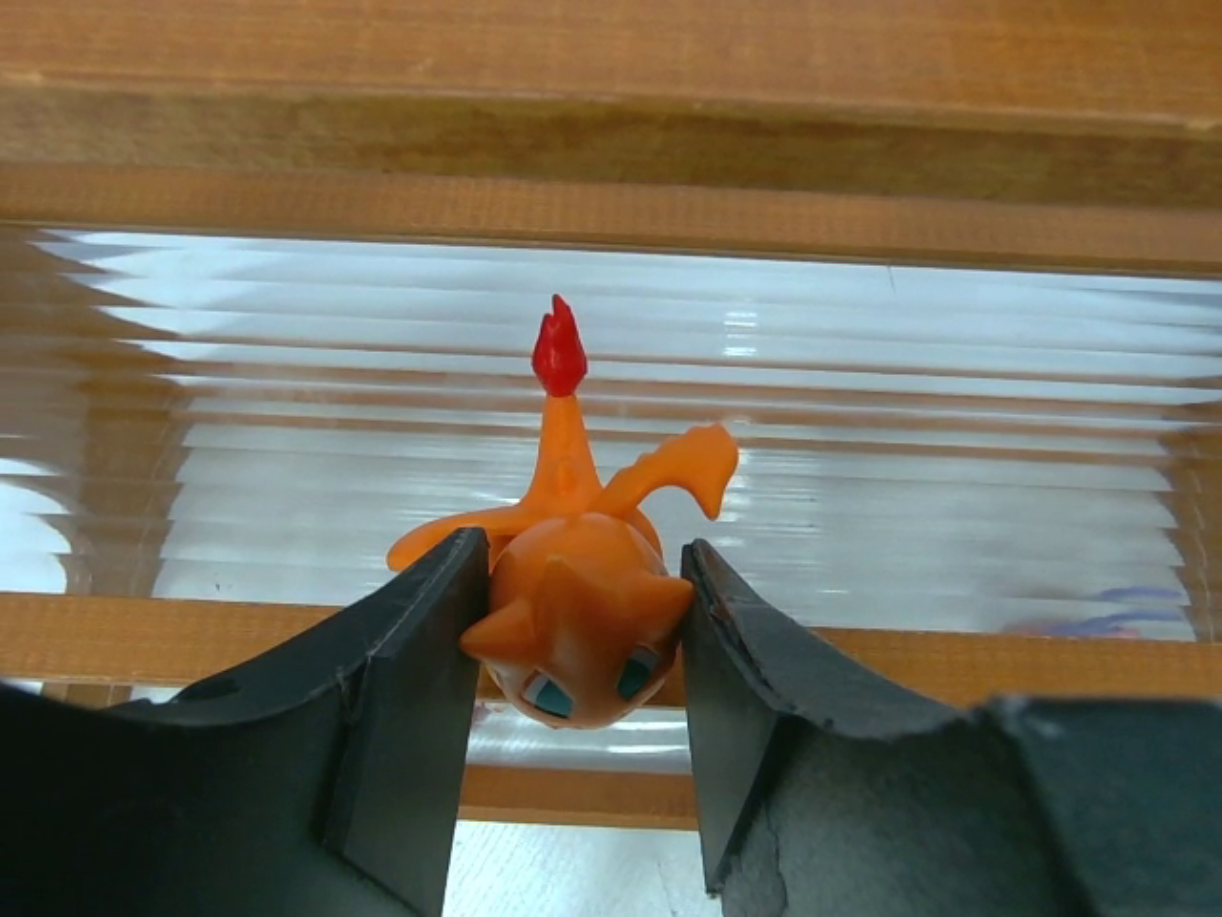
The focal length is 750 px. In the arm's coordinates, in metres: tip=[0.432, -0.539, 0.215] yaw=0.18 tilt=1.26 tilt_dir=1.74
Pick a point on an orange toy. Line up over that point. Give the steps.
Orange toy: pixel (579, 631)
Going straight down, the gripper lands at: (581, 553)
Error right in the picture ≈ 0.000 m
Error up in the picture ≈ -0.018 m
Picture right, in the arm's axes = (cos(yaw), sin(yaw)) = (cos(0.18), sin(0.18)) = (0.984, 0.179)
Picture up, in the arm's axes = (-sin(yaw), cos(yaw)) = (-0.179, 0.984)
Move = error right * picture right + error up * picture up = 0.000 * (0.984, 0.179) + (-0.018) * (-0.179, 0.984) = (0.003, -0.018) m
Target = tip + move = (0.432, -0.539) + (0.003, -0.018) = (0.435, -0.557) m
Length of the move = sqrt(0.003^2 + (-0.018)^2) = 0.018 m
Lined up before moving (within 0.02 m)? 0.018 < 0.02, so yes
